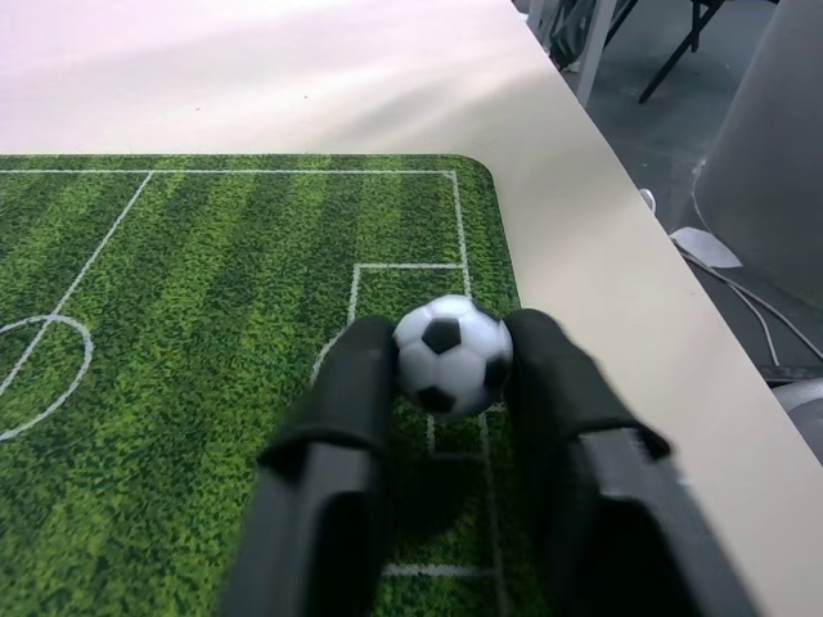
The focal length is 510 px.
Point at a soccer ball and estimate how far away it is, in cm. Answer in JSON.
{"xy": [450, 354], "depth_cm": 8.6}
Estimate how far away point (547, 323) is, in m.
0.091
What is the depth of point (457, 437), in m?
0.102
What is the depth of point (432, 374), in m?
0.087
